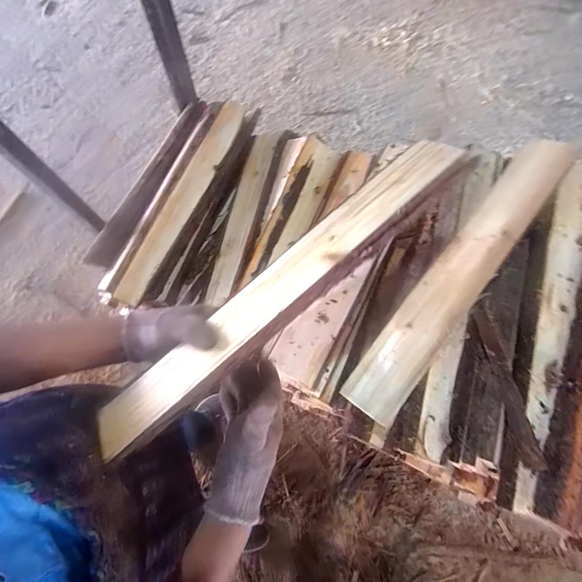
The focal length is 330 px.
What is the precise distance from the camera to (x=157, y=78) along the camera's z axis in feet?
5.833

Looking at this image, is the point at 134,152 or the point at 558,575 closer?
the point at 558,575

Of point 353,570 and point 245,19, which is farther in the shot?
point 245,19

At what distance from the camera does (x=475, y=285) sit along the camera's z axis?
1.473 feet

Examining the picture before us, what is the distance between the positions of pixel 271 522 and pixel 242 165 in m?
1.224

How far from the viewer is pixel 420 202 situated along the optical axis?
360 millimetres

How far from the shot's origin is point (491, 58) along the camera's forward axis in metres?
1.878

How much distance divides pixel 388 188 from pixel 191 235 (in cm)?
41.9

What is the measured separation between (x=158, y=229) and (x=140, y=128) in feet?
4.518

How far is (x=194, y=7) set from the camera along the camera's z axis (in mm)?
1907

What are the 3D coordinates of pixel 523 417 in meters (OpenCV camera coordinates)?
(0.271, 0.149, 0.392)

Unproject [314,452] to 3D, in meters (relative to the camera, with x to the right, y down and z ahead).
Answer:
(0.089, 0.639, 1.269)

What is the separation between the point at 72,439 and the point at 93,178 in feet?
5.184

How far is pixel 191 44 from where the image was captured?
6.127 feet

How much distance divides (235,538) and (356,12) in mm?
2491

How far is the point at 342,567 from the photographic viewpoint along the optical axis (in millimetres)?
1140

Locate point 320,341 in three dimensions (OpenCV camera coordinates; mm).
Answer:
(44, 79, 509)

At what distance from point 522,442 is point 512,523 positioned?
1298 mm

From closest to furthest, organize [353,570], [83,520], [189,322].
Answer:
1. [83,520]
2. [189,322]
3. [353,570]

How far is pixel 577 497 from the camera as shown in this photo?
369mm

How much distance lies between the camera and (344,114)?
1.744m

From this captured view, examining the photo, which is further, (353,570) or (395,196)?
(353,570)

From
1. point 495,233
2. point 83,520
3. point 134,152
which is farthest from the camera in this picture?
point 134,152
